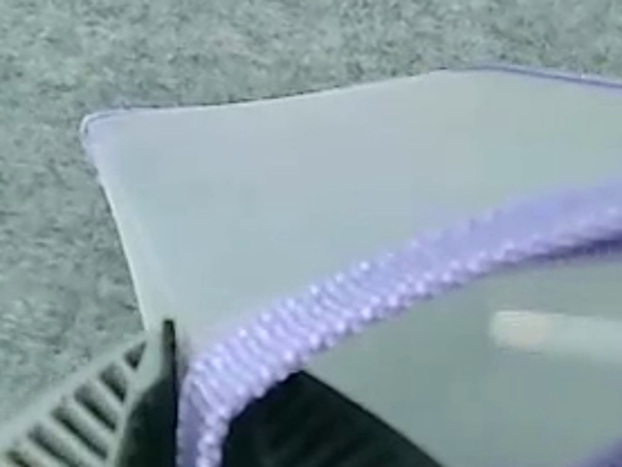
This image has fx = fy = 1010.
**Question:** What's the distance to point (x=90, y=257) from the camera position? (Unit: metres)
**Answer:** 0.288

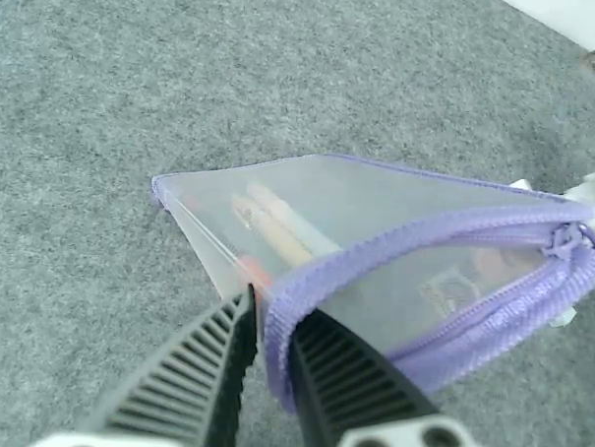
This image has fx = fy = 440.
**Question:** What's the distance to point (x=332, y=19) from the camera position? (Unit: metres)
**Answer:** 0.375

